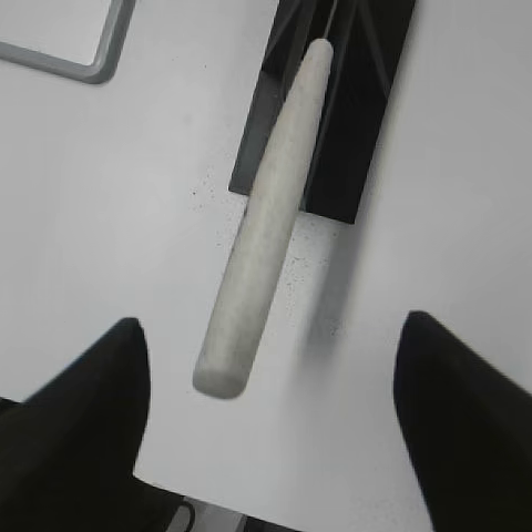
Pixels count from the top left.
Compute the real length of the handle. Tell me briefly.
Roughly 12.2 cm at its longest.
